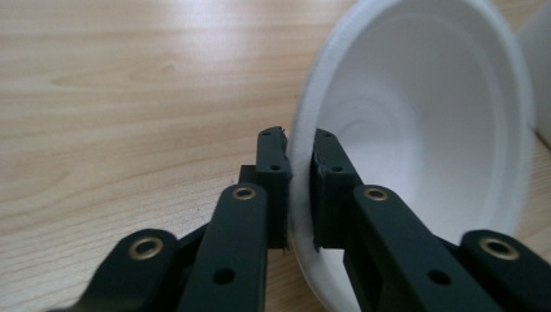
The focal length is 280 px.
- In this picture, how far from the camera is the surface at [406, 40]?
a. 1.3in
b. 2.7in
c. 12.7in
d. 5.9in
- d
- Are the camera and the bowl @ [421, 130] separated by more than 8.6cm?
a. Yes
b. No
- a
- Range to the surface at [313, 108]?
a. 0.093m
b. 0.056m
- a
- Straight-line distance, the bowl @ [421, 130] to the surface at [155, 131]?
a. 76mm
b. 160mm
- b
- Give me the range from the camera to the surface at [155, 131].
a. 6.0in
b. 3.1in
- a
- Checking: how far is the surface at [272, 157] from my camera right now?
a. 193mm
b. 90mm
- b
